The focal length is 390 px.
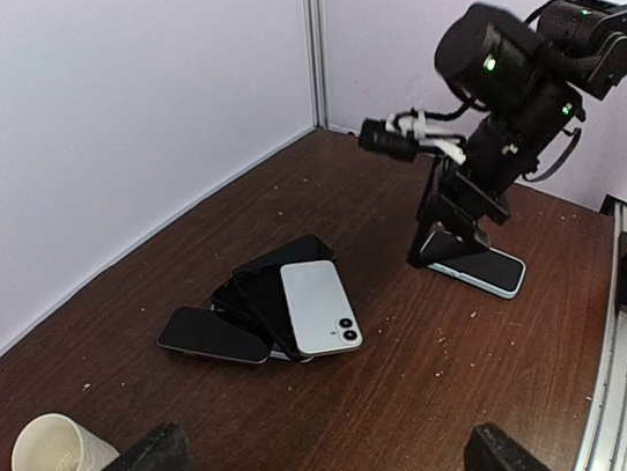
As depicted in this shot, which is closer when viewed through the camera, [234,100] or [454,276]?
[454,276]

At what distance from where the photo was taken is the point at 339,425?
1.209ft

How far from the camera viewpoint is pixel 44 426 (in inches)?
11.51

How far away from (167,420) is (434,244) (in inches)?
13.37

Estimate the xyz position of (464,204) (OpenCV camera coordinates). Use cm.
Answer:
(12.3, -2.6, 30.1)

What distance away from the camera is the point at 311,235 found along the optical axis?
603 mm

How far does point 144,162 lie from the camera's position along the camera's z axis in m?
0.621

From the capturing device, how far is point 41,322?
504 mm

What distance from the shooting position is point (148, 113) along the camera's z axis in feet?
1.957

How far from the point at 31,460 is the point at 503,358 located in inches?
20.91

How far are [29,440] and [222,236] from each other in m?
0.426

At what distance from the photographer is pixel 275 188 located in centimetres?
73.6

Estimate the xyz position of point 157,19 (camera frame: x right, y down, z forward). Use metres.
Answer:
(-0.259, -0.359, 0.544)

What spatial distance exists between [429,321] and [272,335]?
0.640 ft

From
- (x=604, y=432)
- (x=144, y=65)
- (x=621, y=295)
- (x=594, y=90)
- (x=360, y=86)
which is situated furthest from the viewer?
(x=360, y=86)

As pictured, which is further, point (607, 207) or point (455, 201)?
point (607, 207)

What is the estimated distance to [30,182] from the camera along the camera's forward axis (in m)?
0.463

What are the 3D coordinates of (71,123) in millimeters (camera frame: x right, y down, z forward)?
(-362, -169, 490)

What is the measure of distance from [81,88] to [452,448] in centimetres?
66.9

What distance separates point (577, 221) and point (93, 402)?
80.6 centimetres

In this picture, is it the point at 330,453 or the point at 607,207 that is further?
the point at 607,207

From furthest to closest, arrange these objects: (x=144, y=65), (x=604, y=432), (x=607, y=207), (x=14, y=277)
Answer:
(x=607, y=207), (x=144, y=65), (x=14, y=277), (x=604, y=432)

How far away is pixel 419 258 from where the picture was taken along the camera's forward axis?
0.345 m
